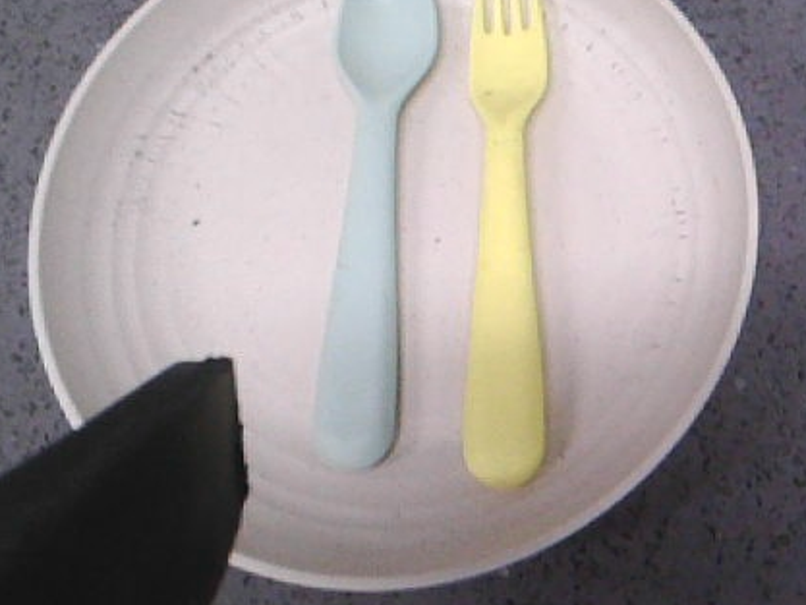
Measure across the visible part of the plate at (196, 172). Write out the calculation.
Physical size ≈ 19.9 cm
Edges: (139, 10), (658, 461)
Apparent size = √((658 - 139)² + (461 - 10)²) = 688 px
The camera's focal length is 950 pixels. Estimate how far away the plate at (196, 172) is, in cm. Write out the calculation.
Depth = focal length · physical size / apparent size = 950 · 19.9 / 688 = 27.5 cm
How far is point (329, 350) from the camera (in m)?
0.269
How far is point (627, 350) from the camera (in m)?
0.276
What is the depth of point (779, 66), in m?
0.311
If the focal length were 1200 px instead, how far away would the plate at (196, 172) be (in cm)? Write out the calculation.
Depth = focal length · physical size / apparent size = 1200 · 19.9 / 688 = 34.7 cm
